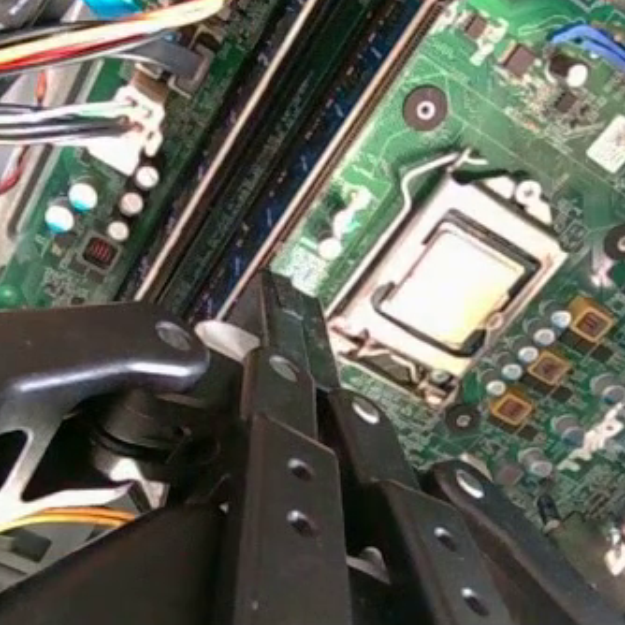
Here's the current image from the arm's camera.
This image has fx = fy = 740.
Does the CPU socket fit in 10 cm of space side to side? Answer yes or no.
Answer: Yes
the depth at the CPU socket, in centimetres? Leave out the unit.
Answer: 21.8
